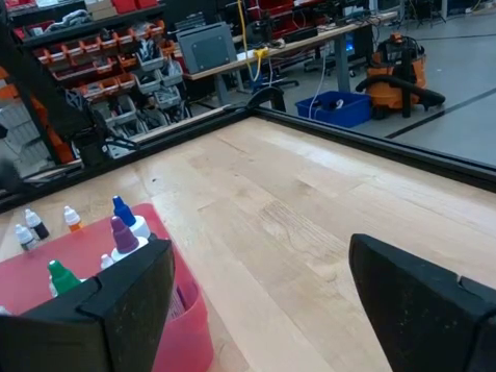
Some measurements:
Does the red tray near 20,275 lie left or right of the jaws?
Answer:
Left.
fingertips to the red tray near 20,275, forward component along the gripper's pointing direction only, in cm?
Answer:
Roughly 18.3 cm ahead of the tips.
